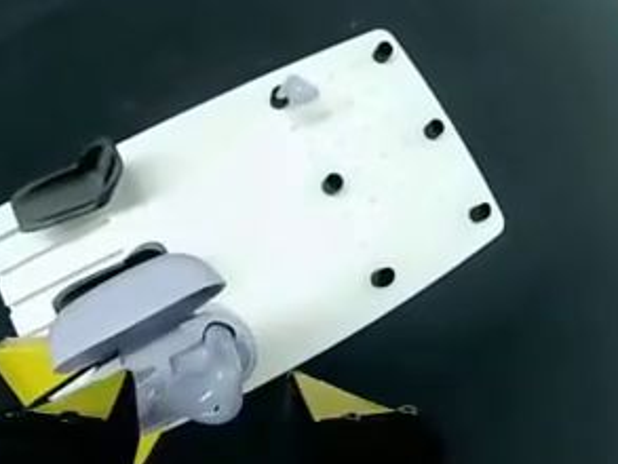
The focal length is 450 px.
What's the camera depth reading for the point at (x=384, y=374) (cm)? Say it as you would aloud.
Answer:
twenty-six centimetres
Give me the range from the camera to the lavender earbud case at (x=171, y=351). Give it in cm. Say it as you would aloud.
Answer:
eleven centimetres
I'm checking: the white stand board at (x=256, y=197) further than 10 centimetres from the camera?
Answer:
yes
Is the point at (x=142, y=1) at less than 50 centimetres from the camera?
Answer:
yes
How far away from the viewer does the point at (x=228, y=20) sit (cm)? Say it as you would aloud.
Answer:
twenty-seven centimetres
i need the depth for the point at (x=583, y=209)
Give it in cm. Say it as you would aloud.
Answer:
thirty-one centimetres
Let me know whether the point at (x=570, y=47) is farther from the camera than 50 centimetres.
Answer:
no
